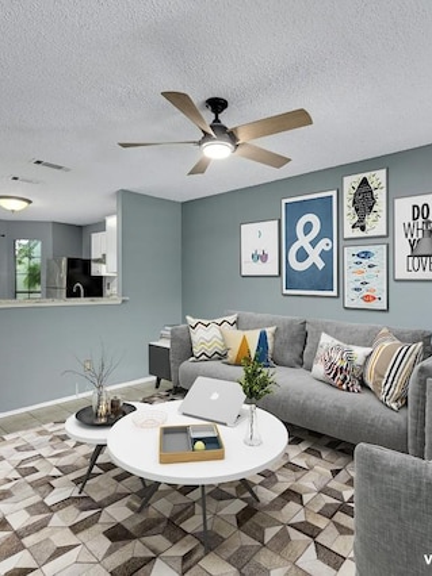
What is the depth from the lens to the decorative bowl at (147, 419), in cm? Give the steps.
Edge pixels: (132, 419), (167, 418)
Real size across the view ~ 21.4 cm
Apparent size = sqrt((167 - 132)**2 + (419 - 418)**2) = 35 px
Focal length ~ 360 px
Depth = focal length * real size / apparent size = 360 * 21.4 / 35 = 220.1 cm
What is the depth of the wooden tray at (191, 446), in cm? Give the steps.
Edge pixels: (158, 447), (223, 442)
Real size across the view ~ 32.3 cm
Apparent size = sqrt((223 - 158)**2 + (447 - 442)**2) = 65 px
Depth = focal length * real size / apparent size = 360 * 32.3 / 65 = 178.9 cm
